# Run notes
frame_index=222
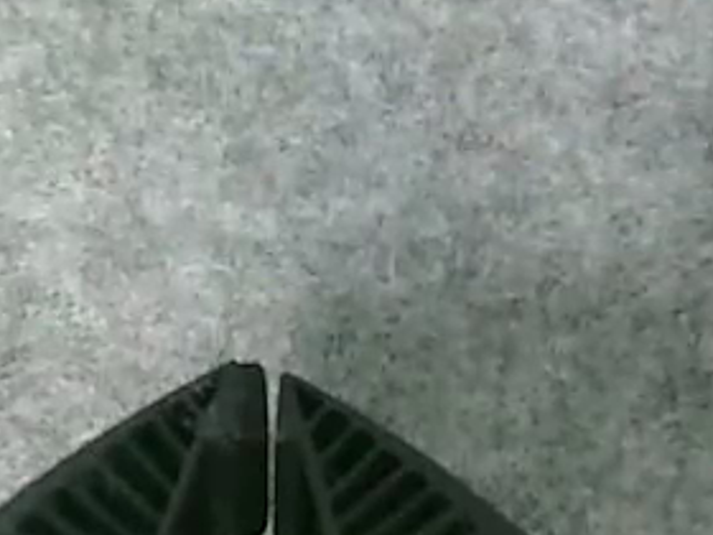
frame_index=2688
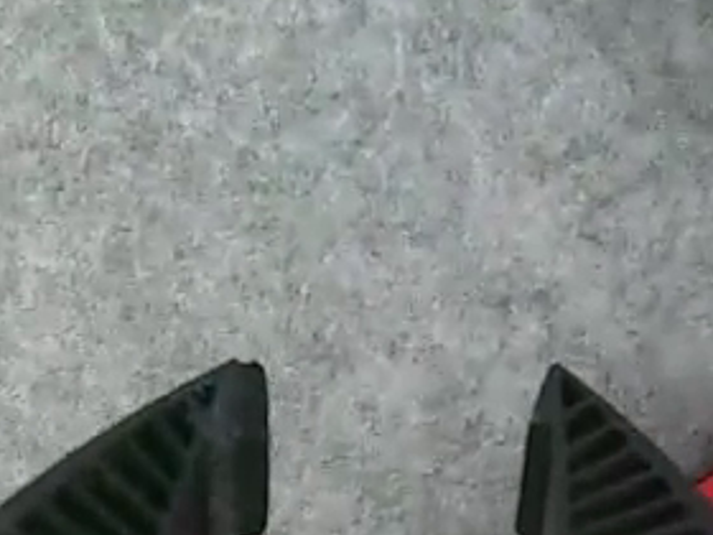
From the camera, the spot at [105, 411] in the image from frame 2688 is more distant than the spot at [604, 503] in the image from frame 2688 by 14.4 cm.
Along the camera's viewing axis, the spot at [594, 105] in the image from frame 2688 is 23.7 cm out.
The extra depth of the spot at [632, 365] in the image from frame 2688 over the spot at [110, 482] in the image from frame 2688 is 14.7 cm.
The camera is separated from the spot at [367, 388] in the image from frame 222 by 13.8 cm.
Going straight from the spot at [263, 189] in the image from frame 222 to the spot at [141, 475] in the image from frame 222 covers 4.3 cm.
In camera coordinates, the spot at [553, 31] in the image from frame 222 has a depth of 13.8 cm.
